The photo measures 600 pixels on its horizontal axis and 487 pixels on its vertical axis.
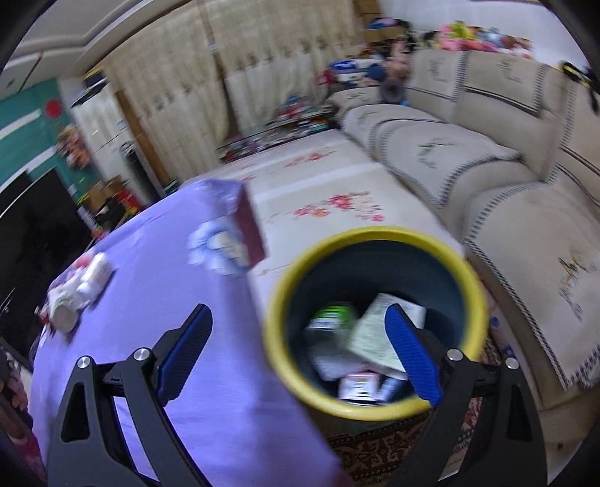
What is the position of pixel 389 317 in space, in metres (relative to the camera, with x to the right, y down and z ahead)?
(0.046, 0.036, 0.105)

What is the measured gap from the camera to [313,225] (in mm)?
1087

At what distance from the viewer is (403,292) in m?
0.31

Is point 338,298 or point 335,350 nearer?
point 335,350

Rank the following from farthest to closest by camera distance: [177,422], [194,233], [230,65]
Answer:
1. [230,65]
2. [194,233]
3. [177,422]

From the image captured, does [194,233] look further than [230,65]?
No

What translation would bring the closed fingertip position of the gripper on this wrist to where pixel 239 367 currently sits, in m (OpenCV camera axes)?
(-0.047, 0.060, 0.030)

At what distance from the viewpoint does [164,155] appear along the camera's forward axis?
2352 millimetres

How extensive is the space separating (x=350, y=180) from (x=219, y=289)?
48.00 inches

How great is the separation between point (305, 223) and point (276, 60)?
2.09 metres

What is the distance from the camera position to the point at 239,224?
0.51m

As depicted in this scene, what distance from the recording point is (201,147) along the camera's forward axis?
240.6cm

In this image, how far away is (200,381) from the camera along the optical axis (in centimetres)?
15.3

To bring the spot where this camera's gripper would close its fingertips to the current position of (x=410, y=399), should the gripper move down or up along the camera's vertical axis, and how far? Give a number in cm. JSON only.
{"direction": "down", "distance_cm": 8.6}

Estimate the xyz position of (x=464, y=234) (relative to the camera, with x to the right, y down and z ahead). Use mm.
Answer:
(601, -38, 677)

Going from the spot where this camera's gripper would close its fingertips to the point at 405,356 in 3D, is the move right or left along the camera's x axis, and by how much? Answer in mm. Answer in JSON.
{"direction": "right", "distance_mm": 45}

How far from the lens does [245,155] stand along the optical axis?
227.0 cm

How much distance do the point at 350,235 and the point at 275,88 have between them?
2.60 metres

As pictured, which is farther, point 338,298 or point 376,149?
point 376,149

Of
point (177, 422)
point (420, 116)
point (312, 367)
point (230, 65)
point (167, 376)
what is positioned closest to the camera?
point (167, 376)

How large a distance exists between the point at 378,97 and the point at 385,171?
847 mm

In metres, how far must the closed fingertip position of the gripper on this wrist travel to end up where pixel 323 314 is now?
0.18

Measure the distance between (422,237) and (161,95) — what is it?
2931mm

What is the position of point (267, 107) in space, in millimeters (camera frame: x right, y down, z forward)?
(-359, -1596, 2324)

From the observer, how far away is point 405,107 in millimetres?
1360

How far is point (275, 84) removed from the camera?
6.983 feet

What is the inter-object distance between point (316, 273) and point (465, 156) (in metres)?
0.82
